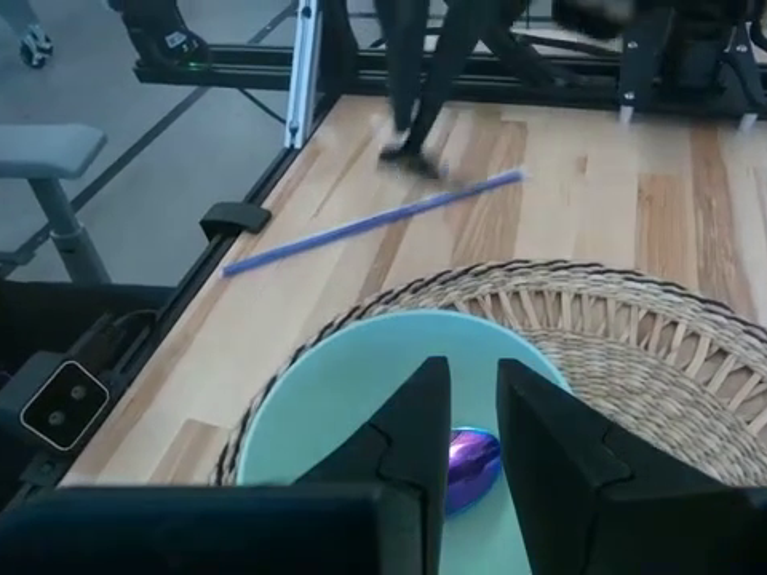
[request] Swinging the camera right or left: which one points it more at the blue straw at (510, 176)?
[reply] right
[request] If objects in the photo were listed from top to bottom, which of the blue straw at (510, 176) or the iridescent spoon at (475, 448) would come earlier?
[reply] the blue straw
